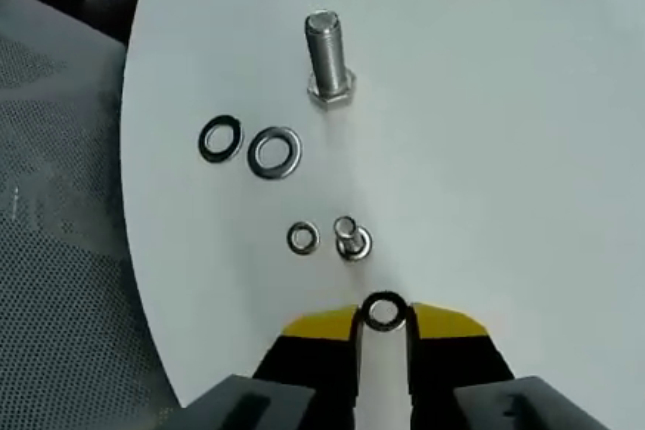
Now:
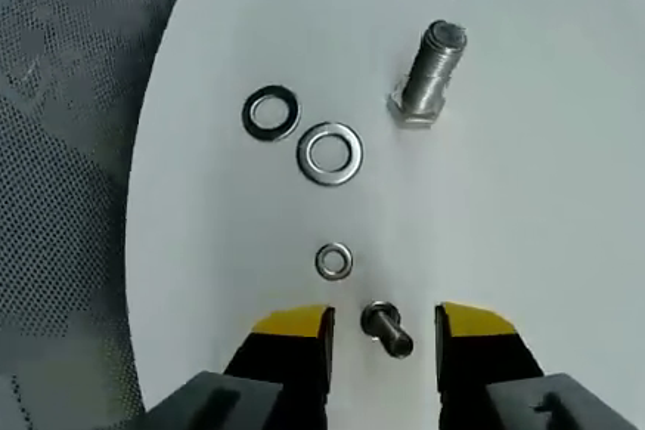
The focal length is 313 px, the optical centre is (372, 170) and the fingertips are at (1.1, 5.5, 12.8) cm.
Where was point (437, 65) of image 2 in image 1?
[327, 48]
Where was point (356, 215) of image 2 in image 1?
[308, 192]
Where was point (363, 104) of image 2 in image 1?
[289, 103]
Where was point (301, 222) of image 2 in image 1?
[267, 215]
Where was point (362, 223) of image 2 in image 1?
[315, 198]
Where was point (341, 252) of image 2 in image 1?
[308, 228]
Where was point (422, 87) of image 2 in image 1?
[328, 71]
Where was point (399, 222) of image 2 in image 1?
[346, 186]
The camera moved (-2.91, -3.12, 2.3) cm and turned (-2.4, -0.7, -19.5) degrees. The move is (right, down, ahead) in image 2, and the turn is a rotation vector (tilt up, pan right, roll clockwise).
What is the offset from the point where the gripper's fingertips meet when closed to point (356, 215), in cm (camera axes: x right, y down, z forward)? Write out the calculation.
Same point in image 1: (308, 192)
Lens distortion: small
With the camera's turn undone = (308, 192) rotated by (2.4, 0.7, 19.5) degrees = (310, 157)
Parallax in y = 157 − 215 = -58 px
Pixels from centre = 157 − 170 = -13 px
Depth = (focal length × move down − pixels from centre × move ahead) ÷ parallax = (313 × (-3.12) − (-13) × 2.3) ÷ (-58) = (-976.56 − (-29.9)) ÷ (-58) = -946.66 ÷ (-58) = 16.3 cm
Right of the camera = (x − centre x) × depth ÷ focal length = (356 − 372) × 16.3 ÷ 313 = -0.8 cm
Down from the camera = (y − centre y) × depth ÷ focal length = (215 − 170) × 16.3 ÷ 313 = 2.3 cm
Offset = (right, down, depth) − fingertips = (-0.8, 2.3, 16.3) − (1.1, 5.5, 12.8) = (-1.9, -3.2, 3.5) cm
Would closing now pinch that exact spot? no
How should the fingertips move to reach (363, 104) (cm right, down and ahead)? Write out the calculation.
Same point in image 1: (289, 103)
Lens distortion: small
With the camera's turn undone = (289, 103) rotated by (2.4, 0.7, 19.5) degrees = (322, 66)
Parallax in x = 322 − 363 = -41 px
Pixels from centre = 322 − 372 = -50 px
Depth = (focal length × move right − pixels from centre × move ahead) ÷ parallax = (313 × (-2.91) − (-50) × 2.3) ÷ (-41) = (-910.83 − (-115)) ÷ (-41) = -795.83 ÷ (-41) = 19.4 cm
Right of the camera = (x − centre x) × depth ÷ focal length = (363 − 372) × 19.4 ÷ 313 = -0.6 cm
Down from the camera = (y − centre y) × depth ÷ focal length = (104 − 170) × 19.4 ÷ 313 = -4.1 cm
Offset = (right, down, depth) − fingertips = (-0.6, -4.1, 19.4) − (1.1, 5.5, 12.8) = (-1.7, -9.6, 6.6) cm
Would closing now pinch that exact spot? no
